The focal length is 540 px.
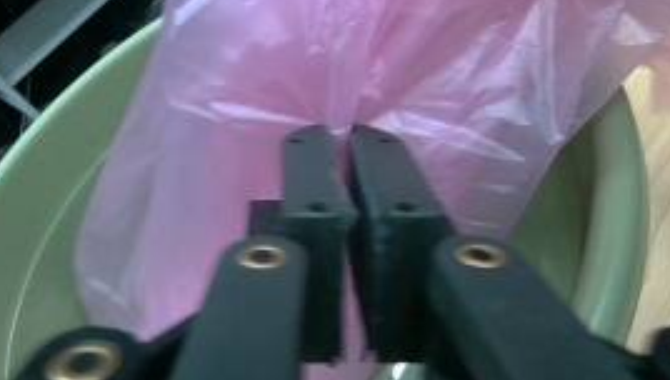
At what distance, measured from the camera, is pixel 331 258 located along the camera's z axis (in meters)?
0.08

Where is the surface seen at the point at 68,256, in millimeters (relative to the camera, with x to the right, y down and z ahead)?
(-110, 27, 217)

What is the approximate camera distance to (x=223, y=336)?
0.202 feet

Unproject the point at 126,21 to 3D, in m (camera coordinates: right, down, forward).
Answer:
(-0.842, -0.680, 2.097)

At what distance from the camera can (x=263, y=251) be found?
7.6cm

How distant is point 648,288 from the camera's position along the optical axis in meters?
0.29

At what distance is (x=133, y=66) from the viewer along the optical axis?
0.23 m

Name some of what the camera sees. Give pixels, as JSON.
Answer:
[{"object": "bag", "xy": [413, 16]}]

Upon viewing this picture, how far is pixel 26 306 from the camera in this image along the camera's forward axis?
19.8cm

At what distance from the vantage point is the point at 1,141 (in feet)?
5.88

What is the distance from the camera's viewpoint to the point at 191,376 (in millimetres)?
56

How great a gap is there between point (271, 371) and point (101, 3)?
2052 mm
